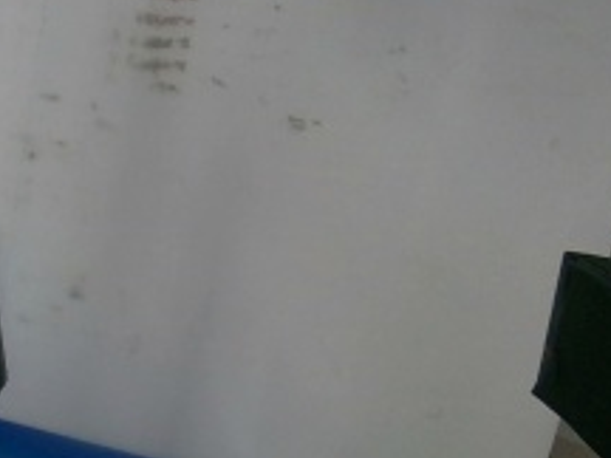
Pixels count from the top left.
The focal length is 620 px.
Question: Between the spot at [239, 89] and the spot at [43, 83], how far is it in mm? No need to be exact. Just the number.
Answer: 101

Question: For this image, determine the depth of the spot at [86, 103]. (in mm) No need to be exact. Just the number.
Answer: 304

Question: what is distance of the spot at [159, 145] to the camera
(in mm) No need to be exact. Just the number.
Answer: 307

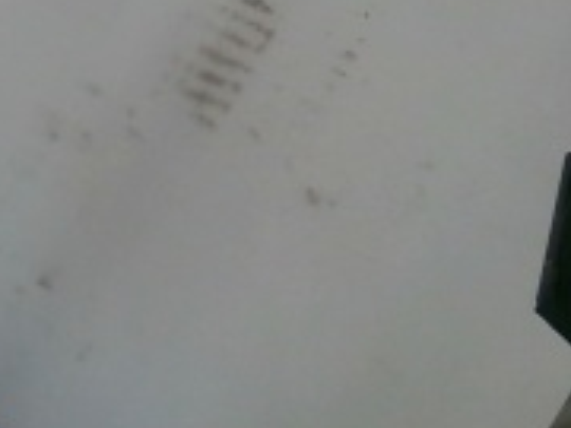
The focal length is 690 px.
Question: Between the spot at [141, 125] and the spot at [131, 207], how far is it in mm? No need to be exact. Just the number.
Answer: 43

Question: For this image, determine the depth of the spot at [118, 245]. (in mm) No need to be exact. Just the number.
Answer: 350

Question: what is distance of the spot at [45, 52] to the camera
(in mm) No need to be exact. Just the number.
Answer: 339

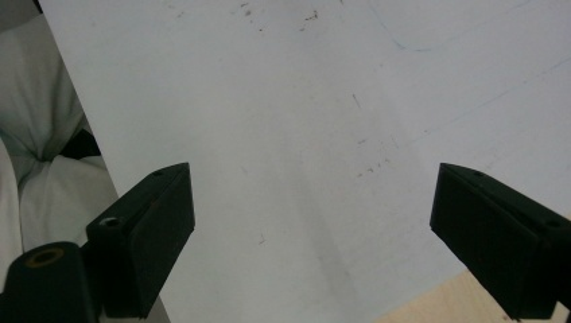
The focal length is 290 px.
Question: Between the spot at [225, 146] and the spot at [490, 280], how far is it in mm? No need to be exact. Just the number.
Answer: 232

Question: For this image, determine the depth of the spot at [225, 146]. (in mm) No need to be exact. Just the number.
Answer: 274

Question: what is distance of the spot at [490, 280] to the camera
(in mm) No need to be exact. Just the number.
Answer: 73

